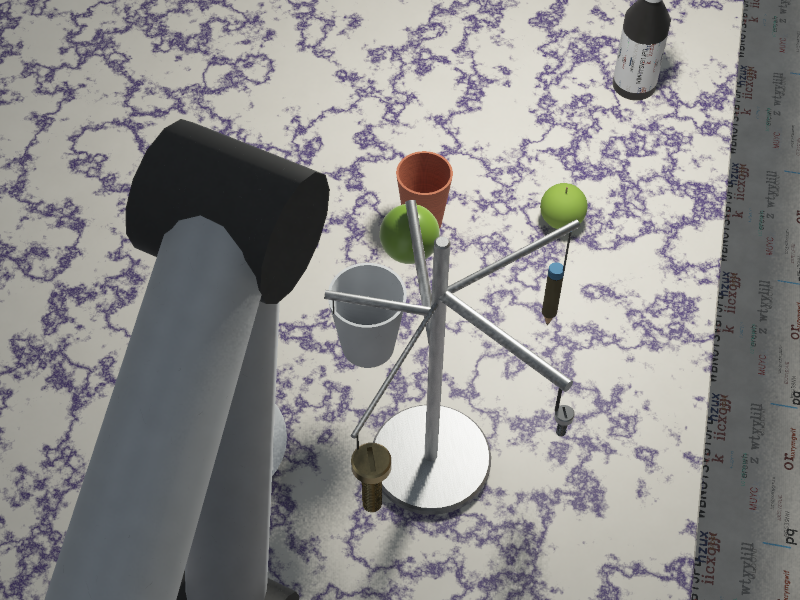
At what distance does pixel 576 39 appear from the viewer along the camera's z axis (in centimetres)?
207.0

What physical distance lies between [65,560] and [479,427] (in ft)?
2.827

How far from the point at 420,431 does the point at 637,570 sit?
0.298 m

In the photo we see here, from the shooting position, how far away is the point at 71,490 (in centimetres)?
164.4

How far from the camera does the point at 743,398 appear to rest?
2502 millimetres

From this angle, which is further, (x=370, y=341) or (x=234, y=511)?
(x=370, y=341)

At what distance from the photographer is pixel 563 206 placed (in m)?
1.825

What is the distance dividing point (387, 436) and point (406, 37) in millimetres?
677

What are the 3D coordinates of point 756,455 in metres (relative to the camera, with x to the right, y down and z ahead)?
(0.617, 0.269, 2.437)

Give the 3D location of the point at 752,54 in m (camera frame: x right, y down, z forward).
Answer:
(0.747, -0.520, 2.985)

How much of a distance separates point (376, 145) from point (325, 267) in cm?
21.9

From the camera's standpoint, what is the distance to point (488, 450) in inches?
65.48

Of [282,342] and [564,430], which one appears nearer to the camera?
[564,430]

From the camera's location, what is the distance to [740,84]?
9.632 ft

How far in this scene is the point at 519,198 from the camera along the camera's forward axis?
1.899 metres

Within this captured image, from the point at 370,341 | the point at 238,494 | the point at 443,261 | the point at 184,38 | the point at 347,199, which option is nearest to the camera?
the point at 238,494

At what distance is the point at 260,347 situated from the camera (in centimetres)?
110.5
